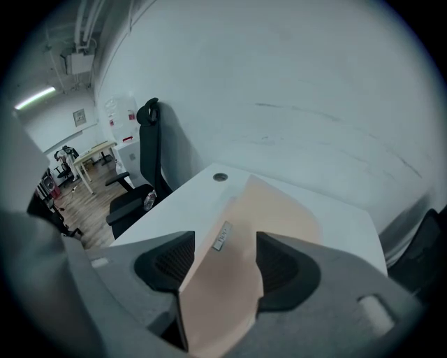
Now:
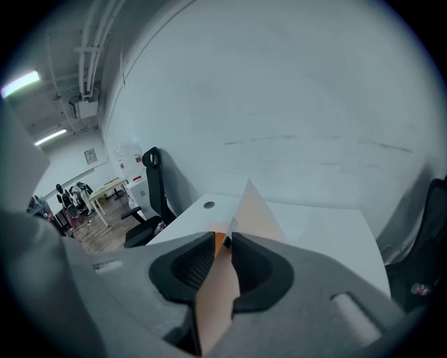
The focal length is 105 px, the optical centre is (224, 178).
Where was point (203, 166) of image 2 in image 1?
[218, 127]
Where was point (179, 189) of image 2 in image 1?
[178, 155]
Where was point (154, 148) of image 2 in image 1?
[154, 100]
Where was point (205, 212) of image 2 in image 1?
[216, 184]
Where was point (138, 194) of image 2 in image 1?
[127, 157]
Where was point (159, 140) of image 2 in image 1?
[161, 93]
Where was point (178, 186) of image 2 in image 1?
[177, 151]
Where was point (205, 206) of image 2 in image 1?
[215, 178]
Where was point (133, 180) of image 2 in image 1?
[123, 141]
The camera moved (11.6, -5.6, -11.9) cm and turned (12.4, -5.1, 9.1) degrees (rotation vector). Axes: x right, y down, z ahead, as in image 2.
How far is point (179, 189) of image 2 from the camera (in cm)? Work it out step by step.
Same point in image 1: (178, 155)
Lens distortion: small
With the camera's turn undone = (178, 155) rotated by (-12.4, 5.1, -9.1) degrees = (188, 185)
Disparity in x = 188 - 179 = 9 px, too small to triangulate
Depth ≈ 91.7 cm
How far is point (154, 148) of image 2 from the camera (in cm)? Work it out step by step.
Same point in image 1: (154, 100)
Lens distortion: too large to triangulate
Depth ≈ 73.3 cm
